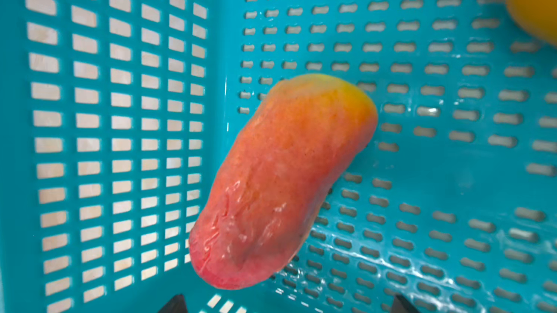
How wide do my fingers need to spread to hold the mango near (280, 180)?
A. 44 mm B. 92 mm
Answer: A. 44 mm
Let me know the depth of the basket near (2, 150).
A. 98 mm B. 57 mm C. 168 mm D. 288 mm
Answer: A. 98 mm
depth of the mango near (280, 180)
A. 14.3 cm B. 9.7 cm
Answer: B. 9.7 cm
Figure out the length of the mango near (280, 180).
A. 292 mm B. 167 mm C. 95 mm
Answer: C. 95 mm
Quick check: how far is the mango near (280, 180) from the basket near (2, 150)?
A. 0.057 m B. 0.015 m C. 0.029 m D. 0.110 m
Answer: D. 0.110 m
